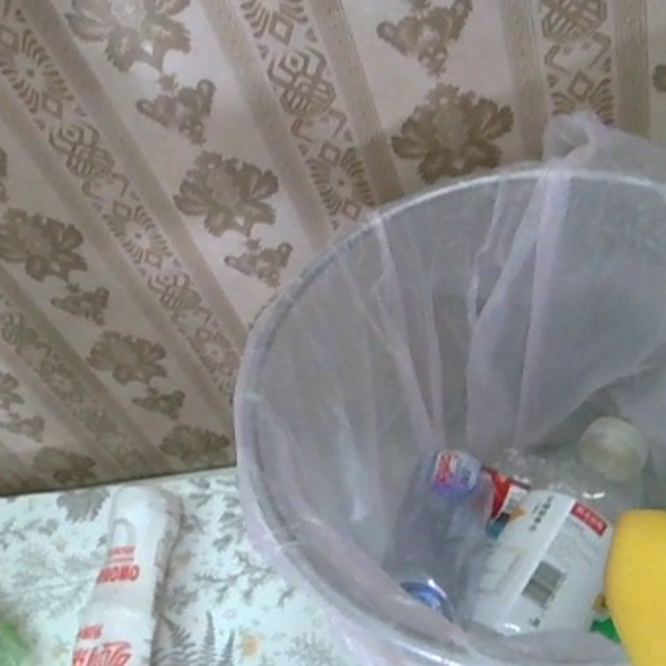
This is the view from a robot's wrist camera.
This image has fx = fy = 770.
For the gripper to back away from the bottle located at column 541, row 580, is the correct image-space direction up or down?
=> up
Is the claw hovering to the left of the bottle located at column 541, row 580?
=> yep
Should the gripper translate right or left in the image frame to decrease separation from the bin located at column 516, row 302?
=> right
